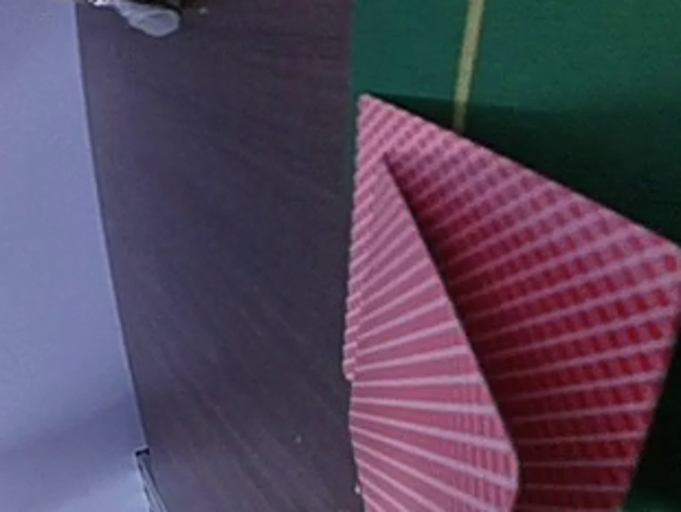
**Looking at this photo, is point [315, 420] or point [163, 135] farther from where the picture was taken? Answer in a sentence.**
In terms of distance to the camera, between point [315, 420] and point [163, 135] the larger belongs to point [163, 135].

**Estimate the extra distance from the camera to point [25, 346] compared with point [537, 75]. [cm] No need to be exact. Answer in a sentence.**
Along the optical axis, point [25, 346] is offset behind point [537, 75] by 47 centimetres.

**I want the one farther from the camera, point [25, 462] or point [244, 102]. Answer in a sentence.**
In this photo, of point [25, 462] and point [244, 102], the more distant one is point [25, 462].

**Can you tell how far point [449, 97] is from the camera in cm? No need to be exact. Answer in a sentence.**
Point [449, 97] appears at a camera distance of 12 centimetres.

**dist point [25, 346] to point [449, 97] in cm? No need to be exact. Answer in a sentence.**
Point [449, 97] lies at a distance from point [25, 346] of about 54 centimetres.

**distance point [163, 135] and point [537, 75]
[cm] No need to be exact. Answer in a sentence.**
The real-world distance between point [163, 135] and point [537, 75] is approximately 22 centimetres.

